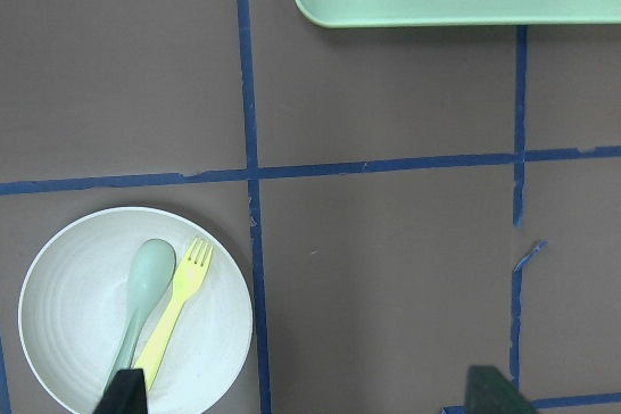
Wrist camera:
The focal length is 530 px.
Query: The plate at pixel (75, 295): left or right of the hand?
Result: Left
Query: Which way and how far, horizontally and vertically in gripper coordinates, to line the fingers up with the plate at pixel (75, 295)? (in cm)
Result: 18.7 centimetres left and 6.3 centimetres down
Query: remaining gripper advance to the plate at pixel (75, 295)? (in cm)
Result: Around 30.2 centimetres
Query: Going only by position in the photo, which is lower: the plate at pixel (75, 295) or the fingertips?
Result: The fingertips
